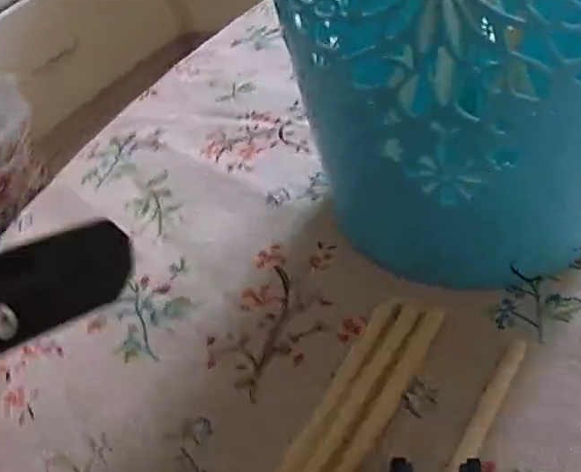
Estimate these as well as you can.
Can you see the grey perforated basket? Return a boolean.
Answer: False
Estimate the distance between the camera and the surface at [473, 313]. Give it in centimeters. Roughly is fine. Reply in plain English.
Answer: Somewhere near 15 centimeters.
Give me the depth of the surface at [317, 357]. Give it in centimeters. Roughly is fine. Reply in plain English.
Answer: It's about 15 centimeters away.
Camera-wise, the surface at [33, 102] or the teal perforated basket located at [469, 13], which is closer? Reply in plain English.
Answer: The teal perforated basket located at [469, 13] is closer to the camera.
